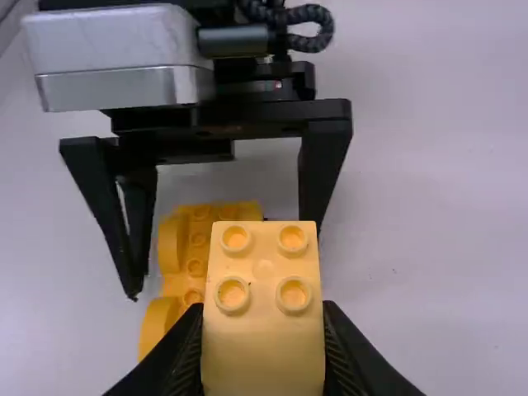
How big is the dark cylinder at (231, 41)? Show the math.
Physical size ~ 2.1 cm
Edge pixels: (198, 43), (271, 39)
Apparent size = sqrt((271 - 198)**2 + (43 - 39)**2) = 73 px
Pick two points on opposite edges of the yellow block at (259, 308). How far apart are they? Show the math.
Physical size ~ 3.1 cm
Edge pixels: (204, 308), (322, 308)
Apparent size = 322 - 204 = 118 px
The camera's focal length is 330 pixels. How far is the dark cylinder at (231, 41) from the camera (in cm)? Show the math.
Depth = focal length * physical size / apparent size = 330 * 2.1 / 73 = 9.5 cm
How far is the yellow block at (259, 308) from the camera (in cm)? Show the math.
Depth = focal length * physical size / apparent size = 330 * 3.1 / 118 = 8.7 cm
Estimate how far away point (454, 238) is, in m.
0.189
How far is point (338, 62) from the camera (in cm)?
28.2
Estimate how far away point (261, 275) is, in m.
0.089
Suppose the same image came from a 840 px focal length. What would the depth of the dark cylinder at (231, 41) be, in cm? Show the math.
Depth = focal length * physical size / apparent size = 840 * 2.1 / 73 = 24.2 cm
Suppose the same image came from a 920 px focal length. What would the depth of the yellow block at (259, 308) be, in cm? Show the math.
Depth = focal length * physical size / apparent size = 920 * 3.1 / 118 = 24.2 cm
